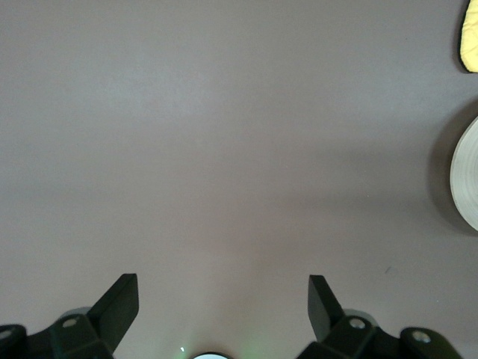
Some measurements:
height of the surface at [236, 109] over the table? about 0 millimetres
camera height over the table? about 594 millimetres
